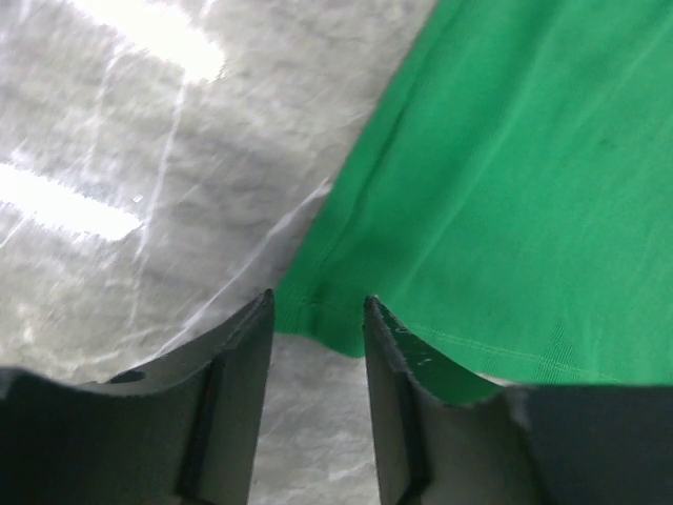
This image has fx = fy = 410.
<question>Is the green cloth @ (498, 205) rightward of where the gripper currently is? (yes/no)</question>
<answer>yes</answer>
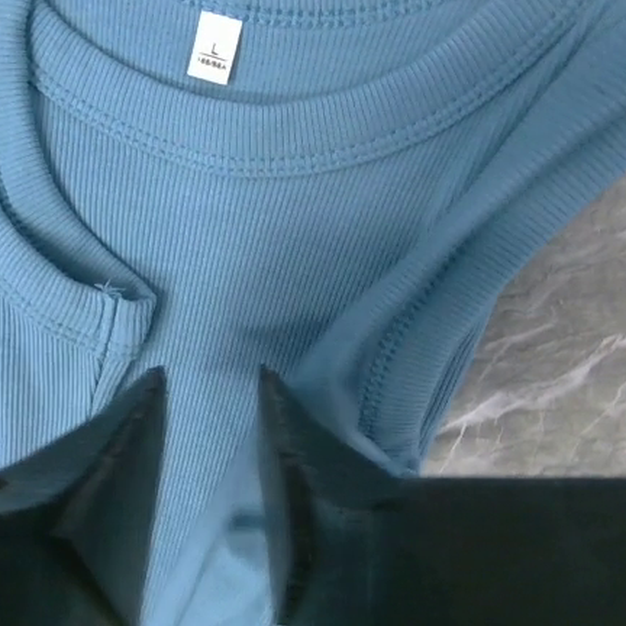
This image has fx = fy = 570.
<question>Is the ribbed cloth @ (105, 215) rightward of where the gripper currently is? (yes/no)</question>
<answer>no</answer>
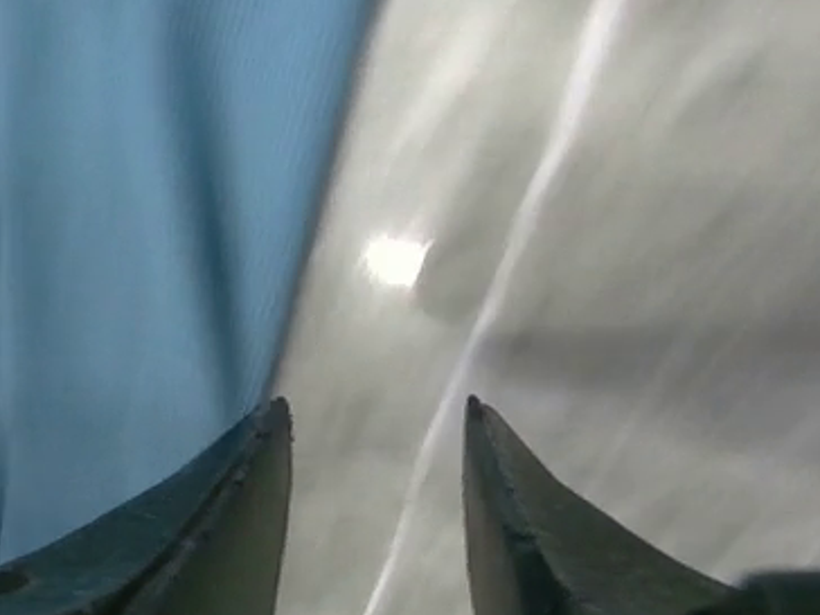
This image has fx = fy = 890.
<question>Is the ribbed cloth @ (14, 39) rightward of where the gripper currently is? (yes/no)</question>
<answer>no</answer>
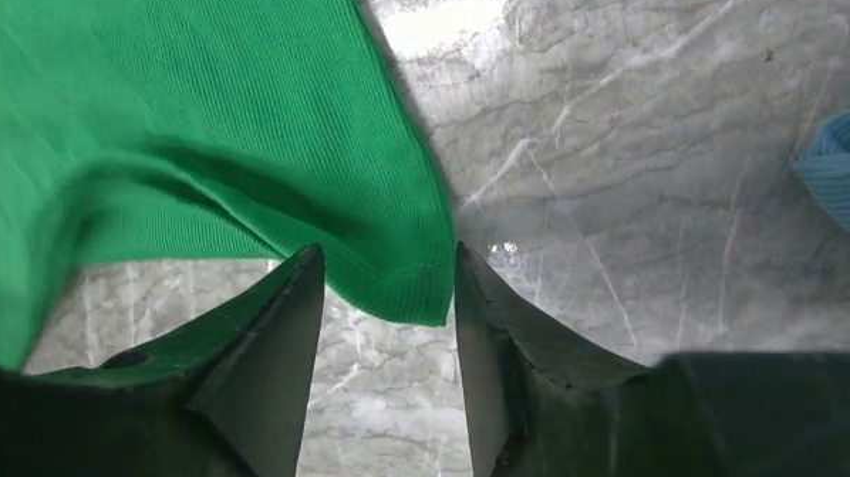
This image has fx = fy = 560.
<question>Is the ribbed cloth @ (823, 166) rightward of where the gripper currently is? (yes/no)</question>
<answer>yes</answer>
